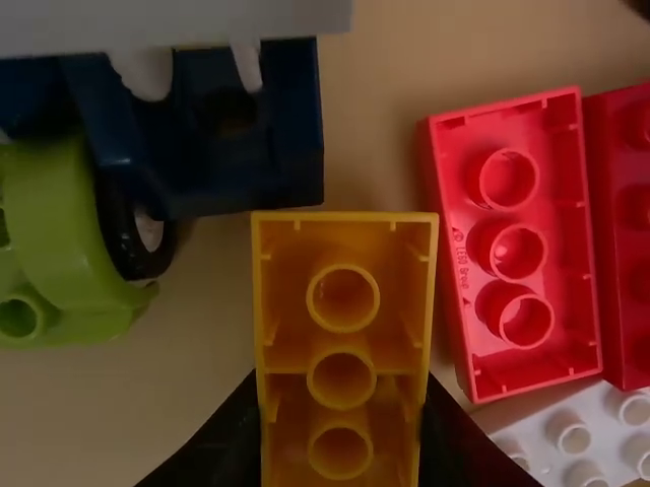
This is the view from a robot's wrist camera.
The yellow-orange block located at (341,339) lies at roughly 7.6 centimetres from the camera.
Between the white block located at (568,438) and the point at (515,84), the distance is 8.7 centimetres.
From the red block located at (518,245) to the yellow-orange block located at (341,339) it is 4.7 centimetres.
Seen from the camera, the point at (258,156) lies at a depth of 6.8 centimetres.
